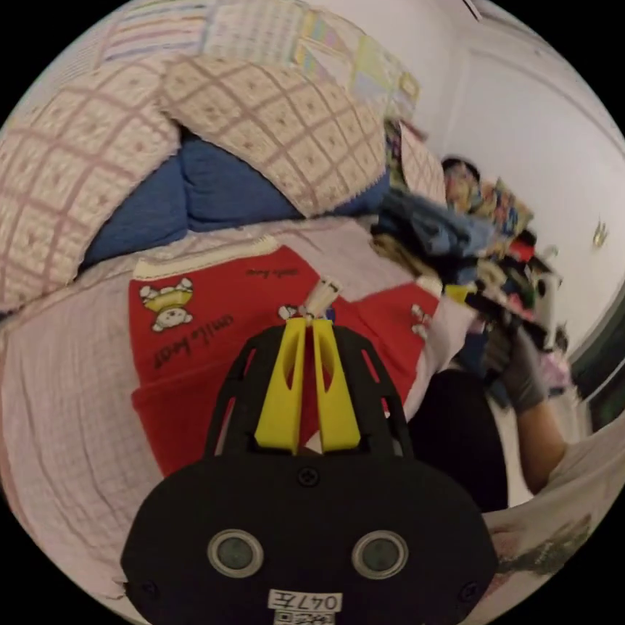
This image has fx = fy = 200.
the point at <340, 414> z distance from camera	2.7 inches
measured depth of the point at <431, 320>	20.1 inches
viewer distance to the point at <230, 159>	19.5 inches
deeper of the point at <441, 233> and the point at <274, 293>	The point at <441, 233>
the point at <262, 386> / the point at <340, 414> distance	1.3 inches
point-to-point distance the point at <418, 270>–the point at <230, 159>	29.2 inches
